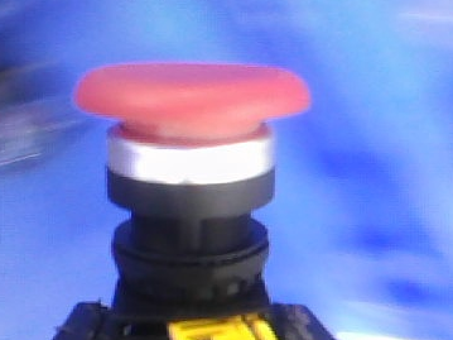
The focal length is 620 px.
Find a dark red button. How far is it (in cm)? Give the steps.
Position in the image: (191, 104)
Opposite edges: (77, 104), (308, 104)
Size in the image = 308 − 77 = 231 px
Real size ≈ 3.8 cm
Depth = focal length × real size ÷ size in the image = 620 × 3.8 ÷ 231 = 10.2 cm
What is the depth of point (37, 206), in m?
0.315
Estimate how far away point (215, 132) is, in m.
0.099
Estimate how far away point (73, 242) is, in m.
0.319
